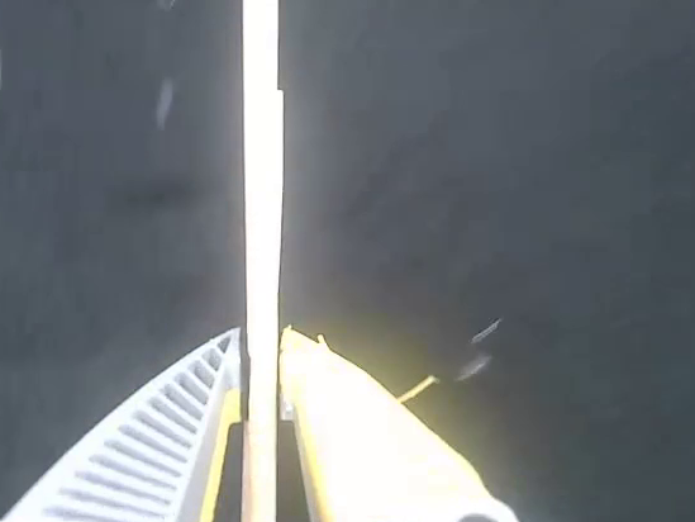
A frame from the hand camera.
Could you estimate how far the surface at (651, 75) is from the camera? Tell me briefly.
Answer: The camera is 12.9 in from the surface at (651, 75).
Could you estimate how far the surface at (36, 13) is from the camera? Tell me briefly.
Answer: The camera is 8.2 in from the surface at (36, 13).
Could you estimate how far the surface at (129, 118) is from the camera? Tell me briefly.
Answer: The camera is 8.4 in from the surface at (129, 118).
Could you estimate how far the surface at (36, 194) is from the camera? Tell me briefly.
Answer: The camera is 7.9 in from the surface at (36, 194).
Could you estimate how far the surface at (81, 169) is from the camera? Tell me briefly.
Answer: The camera is 8.1 in from the surface at (81, 169).
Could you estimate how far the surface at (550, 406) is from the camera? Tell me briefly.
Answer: The camera is 10.4 in from the surface at (550, 406).
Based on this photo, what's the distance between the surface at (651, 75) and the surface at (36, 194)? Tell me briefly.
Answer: About 12.5 in apart.
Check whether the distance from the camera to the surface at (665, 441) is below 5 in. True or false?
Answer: False
